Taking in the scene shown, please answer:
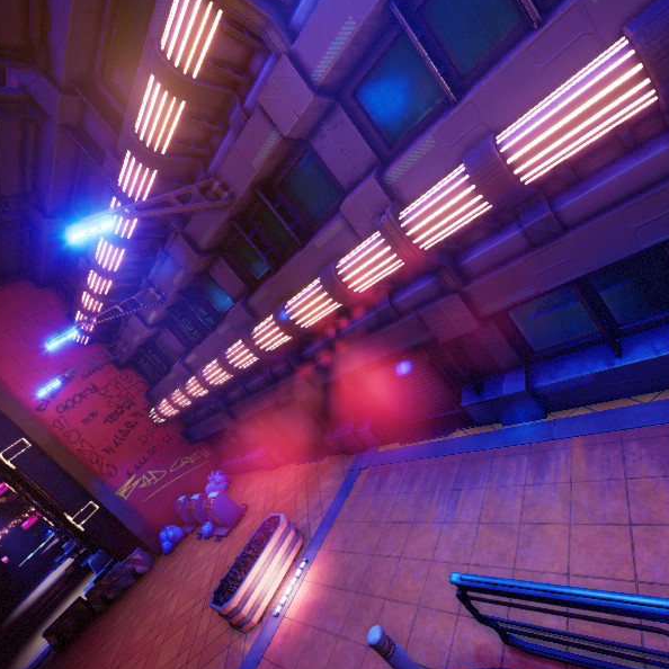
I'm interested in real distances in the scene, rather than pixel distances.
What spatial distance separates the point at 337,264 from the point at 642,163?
4.59 m

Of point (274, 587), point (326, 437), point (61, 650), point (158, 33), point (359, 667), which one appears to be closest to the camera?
point (359, 667)

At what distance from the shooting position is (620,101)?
3807mm

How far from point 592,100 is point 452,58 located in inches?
91.1

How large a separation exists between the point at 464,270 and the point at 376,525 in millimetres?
5449

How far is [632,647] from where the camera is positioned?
3.18 m

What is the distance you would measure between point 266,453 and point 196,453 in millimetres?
5177

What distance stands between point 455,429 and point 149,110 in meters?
9.12

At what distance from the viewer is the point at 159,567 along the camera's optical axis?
13.6m

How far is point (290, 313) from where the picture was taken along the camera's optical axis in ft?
26.5

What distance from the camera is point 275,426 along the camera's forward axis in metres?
13.4

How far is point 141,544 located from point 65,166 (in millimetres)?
15399

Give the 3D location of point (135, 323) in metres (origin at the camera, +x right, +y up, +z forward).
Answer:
(-7.07, 0.37, 12.85)

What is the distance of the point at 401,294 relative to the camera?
7434 millimetres

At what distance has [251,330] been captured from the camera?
30.7ft

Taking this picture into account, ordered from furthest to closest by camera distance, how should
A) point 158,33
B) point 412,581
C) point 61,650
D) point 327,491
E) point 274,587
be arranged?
point 61,650
point 327,491
point 274,587
point 158,33
point 412,581

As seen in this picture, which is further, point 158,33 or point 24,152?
point 24,152

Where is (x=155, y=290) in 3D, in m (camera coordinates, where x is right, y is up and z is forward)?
(-5.49, 1.36, 11.10)

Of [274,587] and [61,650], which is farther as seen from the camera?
[61,650]

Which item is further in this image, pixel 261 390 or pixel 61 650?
pixel 61 650

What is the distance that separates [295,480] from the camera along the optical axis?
11893mm

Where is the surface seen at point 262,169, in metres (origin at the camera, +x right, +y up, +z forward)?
(-1.40, 3.23, 7.10)

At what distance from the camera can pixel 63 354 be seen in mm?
15112
